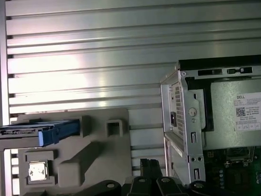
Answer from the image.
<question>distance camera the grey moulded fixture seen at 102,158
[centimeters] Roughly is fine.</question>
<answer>about 37 centimeters</answer>
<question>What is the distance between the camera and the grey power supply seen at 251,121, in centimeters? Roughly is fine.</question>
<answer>about 21 centimeters</answer>
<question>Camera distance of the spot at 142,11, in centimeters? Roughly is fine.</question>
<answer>about 38 centimeters</answer>
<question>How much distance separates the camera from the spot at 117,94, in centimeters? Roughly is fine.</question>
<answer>about 38 centimeters</answer>
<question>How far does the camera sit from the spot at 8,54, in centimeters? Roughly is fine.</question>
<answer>about 39 centimeters</answer>
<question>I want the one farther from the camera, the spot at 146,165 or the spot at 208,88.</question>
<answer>the spot at 208,88</answer>
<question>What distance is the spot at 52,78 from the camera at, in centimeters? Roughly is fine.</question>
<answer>about 38 centimeters</answer>
